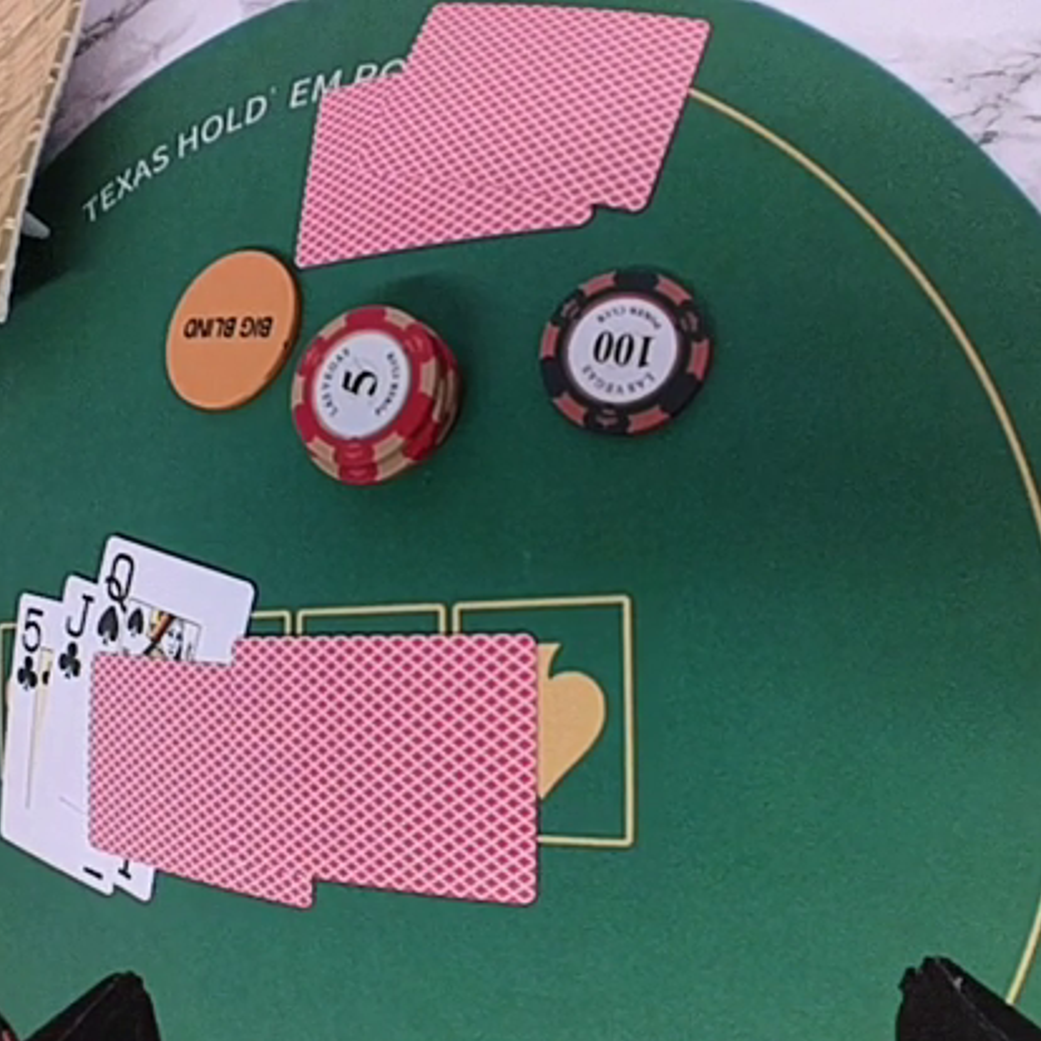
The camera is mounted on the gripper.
Prompt: Which image direction, right or left, takes a centred tool away from the orange disc?
Response: right

Prompt: Right or left: which direction should I push the orange disc to close its gap with the photo's centre line?
Response: right

